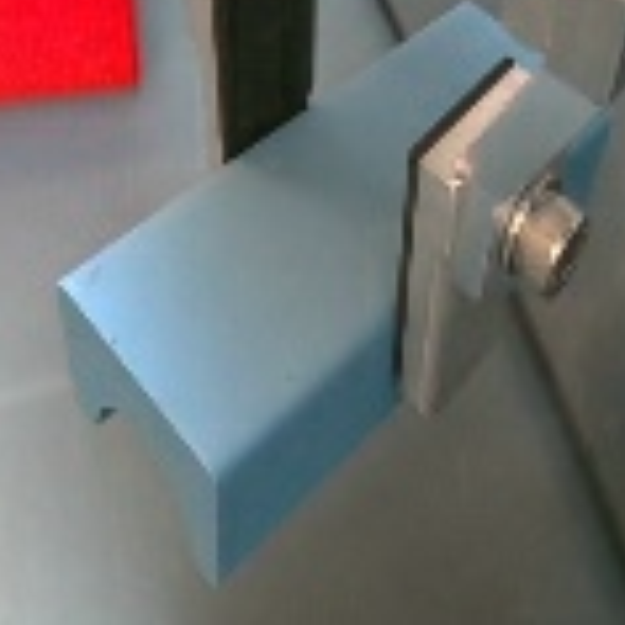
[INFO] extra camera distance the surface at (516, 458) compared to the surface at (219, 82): 62 mm
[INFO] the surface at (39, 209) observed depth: 254 mm
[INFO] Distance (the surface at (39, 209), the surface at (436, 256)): 168 mm
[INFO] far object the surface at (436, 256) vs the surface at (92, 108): The surface at (92, 108)
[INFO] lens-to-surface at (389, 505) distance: 202 mm
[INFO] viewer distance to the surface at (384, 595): 189 mm
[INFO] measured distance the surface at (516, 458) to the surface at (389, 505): 35 mm
